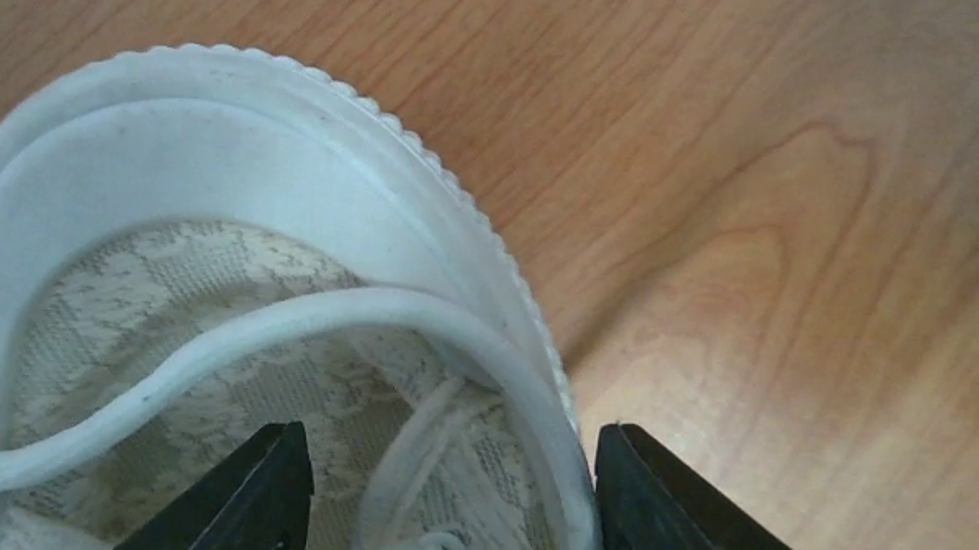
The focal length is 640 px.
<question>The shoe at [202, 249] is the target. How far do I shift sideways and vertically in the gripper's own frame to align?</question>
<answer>Go 3.5 centimeters to the left and 3.2 centimeters up.</answer>
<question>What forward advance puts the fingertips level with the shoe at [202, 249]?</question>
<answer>Looks like 0.7 centimeters.</answer>
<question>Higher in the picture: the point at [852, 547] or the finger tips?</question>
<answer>In the picture, the finger tips appear higher than the point at [852, 547].</answer>
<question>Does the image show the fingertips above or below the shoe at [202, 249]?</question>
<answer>In the image, the fingertips are below the shoe at [202, 249].</answer>
